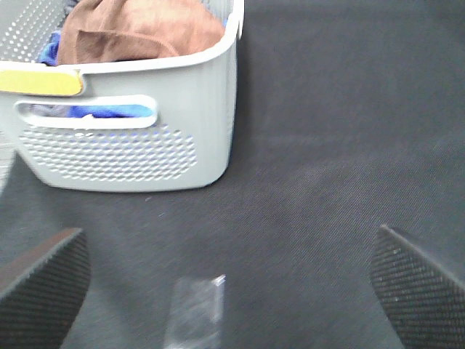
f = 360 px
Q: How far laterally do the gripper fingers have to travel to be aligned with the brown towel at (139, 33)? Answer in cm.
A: To be in line with the brown towel at (139, 33), the fingertips should slide 11.1 centimeters left.
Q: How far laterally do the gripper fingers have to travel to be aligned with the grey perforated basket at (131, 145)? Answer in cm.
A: To be in line with the grey perforated basket at (131, 145), the fingertips should slide 9.2 centimeters left.
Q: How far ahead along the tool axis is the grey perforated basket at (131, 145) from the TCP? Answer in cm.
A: Measured along the approach axis, the fingertips are short of the grey perforated basket at (131, 145) by 22.5 centimeters.
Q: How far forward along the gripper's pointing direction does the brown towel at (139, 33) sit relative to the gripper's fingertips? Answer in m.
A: In the gripper's forward direction, the gap from the tips to the brown towel at (139, 33) measures 0.382 meters.
